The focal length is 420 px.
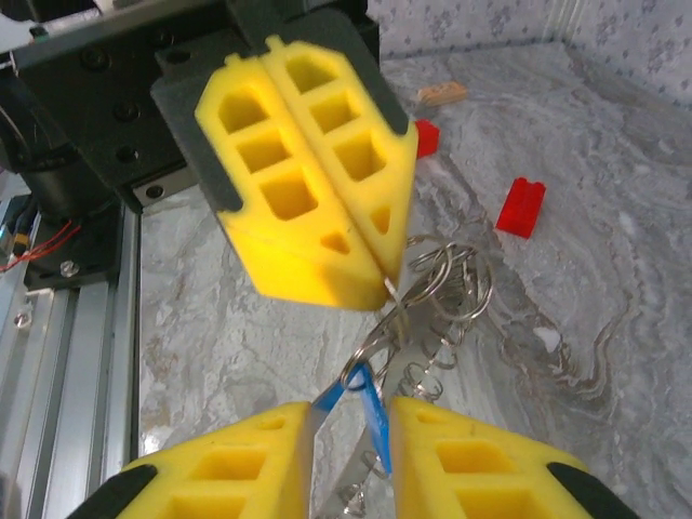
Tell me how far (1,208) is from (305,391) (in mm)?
364

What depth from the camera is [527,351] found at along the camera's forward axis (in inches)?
12.10

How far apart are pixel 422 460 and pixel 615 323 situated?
1.073ft

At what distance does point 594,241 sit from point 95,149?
0.40 meters

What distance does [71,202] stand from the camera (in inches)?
14.35

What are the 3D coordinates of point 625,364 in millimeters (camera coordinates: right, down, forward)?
(200, 76, 301)

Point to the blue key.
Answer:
[371,416]

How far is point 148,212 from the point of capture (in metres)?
0.41

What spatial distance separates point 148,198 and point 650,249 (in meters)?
0.42

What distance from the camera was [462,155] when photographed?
0.48 metres

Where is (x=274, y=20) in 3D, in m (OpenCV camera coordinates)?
(-0.018, -0.060, 0.104)

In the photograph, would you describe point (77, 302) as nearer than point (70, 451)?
No

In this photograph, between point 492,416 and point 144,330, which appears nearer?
point 492,416

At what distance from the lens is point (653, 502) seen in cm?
24.0

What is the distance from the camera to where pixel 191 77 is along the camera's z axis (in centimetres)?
9.7

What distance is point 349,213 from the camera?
9.2cm

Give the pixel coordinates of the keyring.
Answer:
[438,291]

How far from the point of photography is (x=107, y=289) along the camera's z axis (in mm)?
344

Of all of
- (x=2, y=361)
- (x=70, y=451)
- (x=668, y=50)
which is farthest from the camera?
(x=668, y=50)
